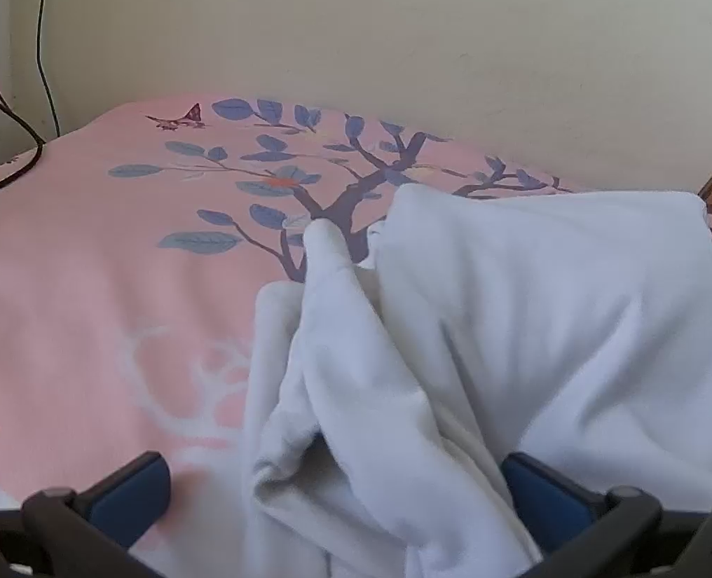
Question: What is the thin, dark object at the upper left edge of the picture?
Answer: A cable.

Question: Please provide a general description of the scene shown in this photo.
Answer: A crumpled piece of white fabric, which appears to be a garment, lies on a pink sheet printed with a tree and blue-grey leaves. A plain, pale wall stands behind it. Two dark gripper fingers with blue pads are visible at the bottom corners.

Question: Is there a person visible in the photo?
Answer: No, there is not.

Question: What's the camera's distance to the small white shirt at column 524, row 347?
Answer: 13.9 cm.

